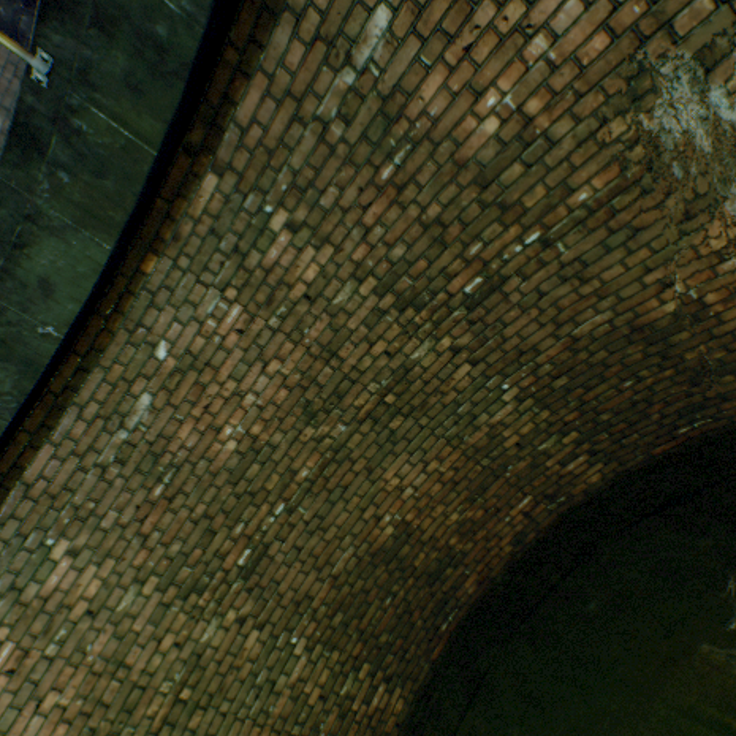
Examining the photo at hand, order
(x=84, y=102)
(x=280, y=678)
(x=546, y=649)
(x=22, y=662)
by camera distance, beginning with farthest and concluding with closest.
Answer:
(x=546, y=649) > (x=280, y=678) > (x=22, y=662) > (x=84, y=102)

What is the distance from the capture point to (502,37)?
96.8 inches

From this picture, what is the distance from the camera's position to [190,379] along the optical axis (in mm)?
4146

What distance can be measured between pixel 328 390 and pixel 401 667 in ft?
10.1

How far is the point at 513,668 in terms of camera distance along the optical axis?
5.30 metres

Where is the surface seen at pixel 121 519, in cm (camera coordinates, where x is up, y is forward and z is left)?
(-125, 426, 197)

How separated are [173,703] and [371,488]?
2436 millimetres

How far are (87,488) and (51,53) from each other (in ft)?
9.58

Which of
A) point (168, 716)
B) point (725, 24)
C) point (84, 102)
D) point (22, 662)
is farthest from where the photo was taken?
point (168, 716)

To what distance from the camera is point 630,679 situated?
5.67 meters

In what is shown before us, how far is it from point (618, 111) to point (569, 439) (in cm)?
267

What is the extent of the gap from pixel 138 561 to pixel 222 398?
1543 mm

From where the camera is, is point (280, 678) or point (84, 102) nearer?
point (84, 102)

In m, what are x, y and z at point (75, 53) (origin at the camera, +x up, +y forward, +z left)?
(1.56, 2.84, 1.44)

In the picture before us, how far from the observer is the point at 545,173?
2.86 m

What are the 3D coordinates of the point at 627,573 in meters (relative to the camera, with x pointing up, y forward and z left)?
(-2.25, 5.10, -2.84)

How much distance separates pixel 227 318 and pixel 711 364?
356 cm

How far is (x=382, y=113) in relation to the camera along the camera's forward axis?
116 inches

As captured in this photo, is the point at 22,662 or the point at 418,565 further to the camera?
the point at 418,565

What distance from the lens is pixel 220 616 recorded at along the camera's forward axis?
4487 millimetres

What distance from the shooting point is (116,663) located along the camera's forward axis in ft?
13.8

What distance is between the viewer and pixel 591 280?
3.25 metres

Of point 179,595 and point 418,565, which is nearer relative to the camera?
point 179,595
